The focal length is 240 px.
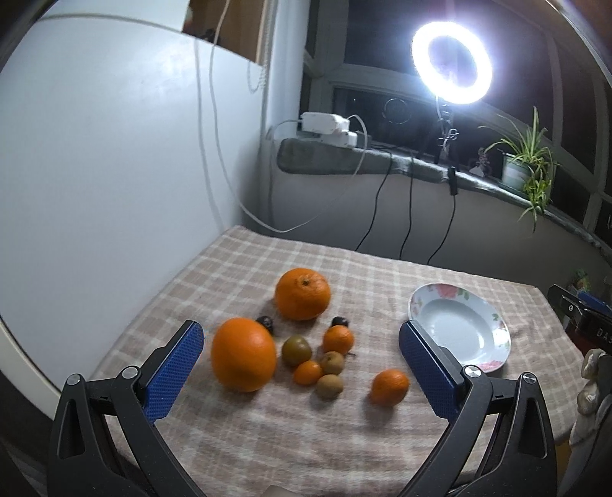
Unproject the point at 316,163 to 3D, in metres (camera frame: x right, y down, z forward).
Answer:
(0.038, -0.222, 0.543)

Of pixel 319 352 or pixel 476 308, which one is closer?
pixel 319 352

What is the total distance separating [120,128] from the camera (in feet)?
0.590

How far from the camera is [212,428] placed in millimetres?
158

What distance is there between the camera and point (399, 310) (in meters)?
0.328

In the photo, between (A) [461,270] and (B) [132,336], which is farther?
(A) [461,270]

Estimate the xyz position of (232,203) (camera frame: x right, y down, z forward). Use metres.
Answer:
(-0.154, -0.113, 0.504)

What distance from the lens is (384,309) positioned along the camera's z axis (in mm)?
327

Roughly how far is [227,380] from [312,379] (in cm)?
8.4

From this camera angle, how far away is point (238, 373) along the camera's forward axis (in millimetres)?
179

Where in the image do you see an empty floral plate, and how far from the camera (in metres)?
(461,332), 0.277 metres

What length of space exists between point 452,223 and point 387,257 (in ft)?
0.653

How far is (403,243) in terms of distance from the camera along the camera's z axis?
1.874 feet

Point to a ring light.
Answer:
(451,63)

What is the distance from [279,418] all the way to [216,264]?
0.281 meters

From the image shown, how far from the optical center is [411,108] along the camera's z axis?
40.61 inches

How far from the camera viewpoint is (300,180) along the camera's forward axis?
0.578 metres

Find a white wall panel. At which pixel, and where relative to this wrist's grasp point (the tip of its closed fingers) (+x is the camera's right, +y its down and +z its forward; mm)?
[115, 172], offset (-215, -129, 66)

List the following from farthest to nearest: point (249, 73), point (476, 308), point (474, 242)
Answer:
point (474, 242)
point (249, 73)
point (476, 308)

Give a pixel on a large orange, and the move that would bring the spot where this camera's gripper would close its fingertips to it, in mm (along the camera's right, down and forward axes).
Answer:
(244,354), offset (-49, 51, 54)

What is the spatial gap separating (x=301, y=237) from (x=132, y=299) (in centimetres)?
46.8
